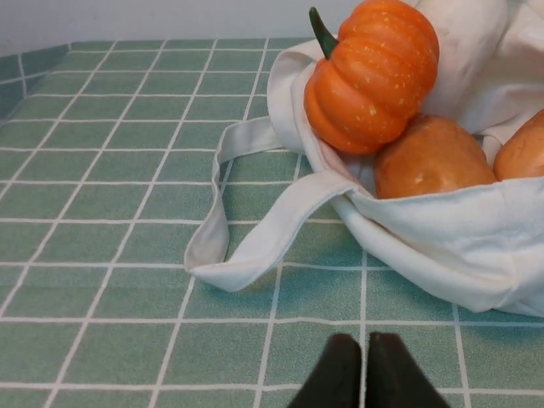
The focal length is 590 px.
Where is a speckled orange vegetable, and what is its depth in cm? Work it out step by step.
Location: (374, 76)
Edge pixels: (314, 72), (435, 79)
Size in pixels = √((435 − 314)² + (79 − 72)²) = 121 px
Physical size ≈ 6.2 cm
Depth = focal length × physical size ÷ size in pixels = 590 × 6.2 ÷ 121 = 30.2 cm
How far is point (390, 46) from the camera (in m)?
0.287
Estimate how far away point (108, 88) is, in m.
0.482
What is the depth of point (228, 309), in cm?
30.0
